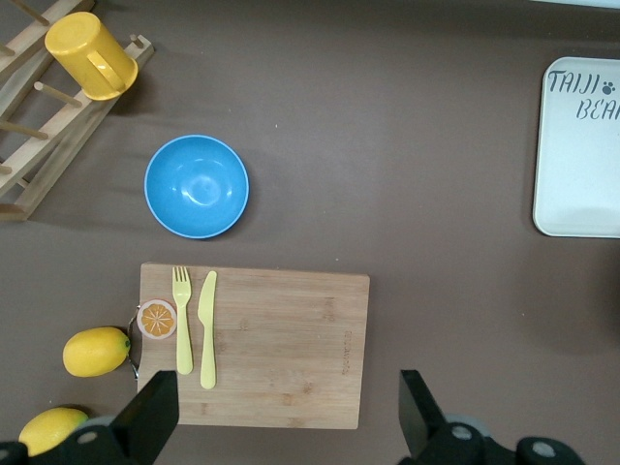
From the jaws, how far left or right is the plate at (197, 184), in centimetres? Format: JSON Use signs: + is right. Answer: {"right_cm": -15.3}
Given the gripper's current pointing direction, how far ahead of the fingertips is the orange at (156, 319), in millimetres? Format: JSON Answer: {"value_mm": 362}
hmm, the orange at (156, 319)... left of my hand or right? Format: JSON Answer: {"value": "left"}
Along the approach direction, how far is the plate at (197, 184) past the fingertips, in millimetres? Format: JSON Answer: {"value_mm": 371}
